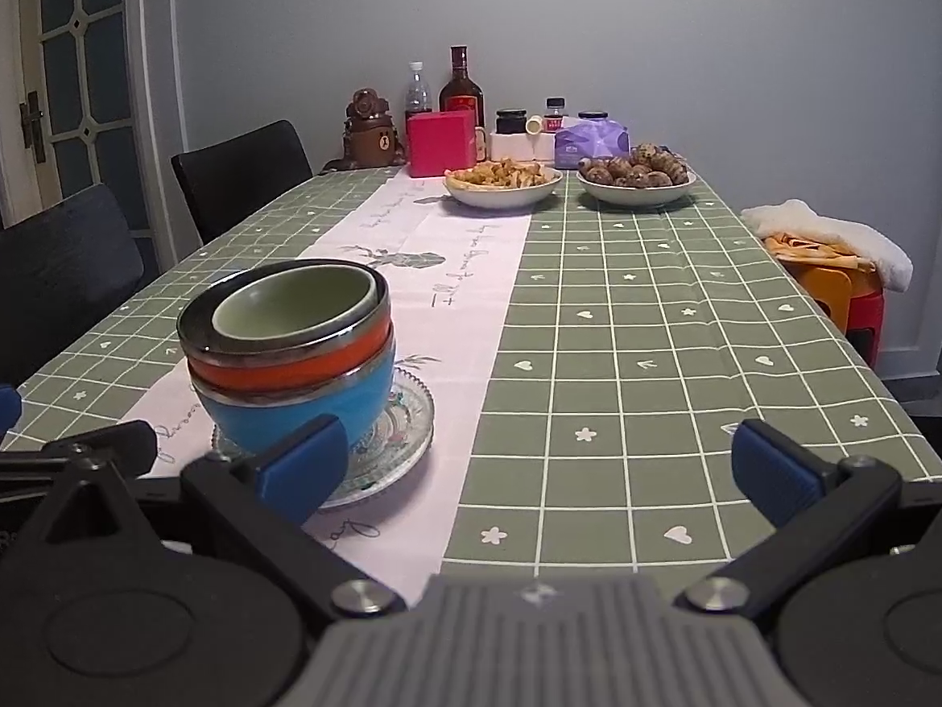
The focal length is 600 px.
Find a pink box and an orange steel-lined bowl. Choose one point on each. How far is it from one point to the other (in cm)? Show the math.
Pink box: pixel (441, 141), depth ≈ 111.9 cm
Orange steel-lined bowl: pixel (311, 370), depth ≈ 28.3 cm
Offset in the image plane ≈ 31.6 cm
Depth offset = 111.9 − 28.3 = 83.6 cm
Distance = √(offset in the image plane² + depth offset²) = √(31.6² + 83.6²) = 89.4 cm
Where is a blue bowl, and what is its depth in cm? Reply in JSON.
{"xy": [254, 420], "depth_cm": 27.9}
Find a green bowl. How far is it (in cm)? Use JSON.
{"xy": [303, 300], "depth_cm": 33.9}
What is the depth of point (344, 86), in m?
1.315
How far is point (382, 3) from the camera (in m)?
1.247
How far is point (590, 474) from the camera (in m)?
0.320
